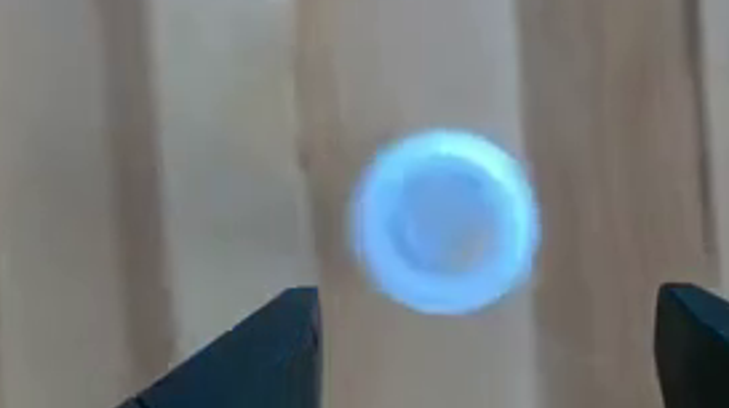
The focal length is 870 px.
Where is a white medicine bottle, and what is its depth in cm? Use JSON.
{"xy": [444, 225], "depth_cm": 20.9}
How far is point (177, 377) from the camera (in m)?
0.08
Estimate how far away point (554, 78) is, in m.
0.21
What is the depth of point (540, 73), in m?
0.21
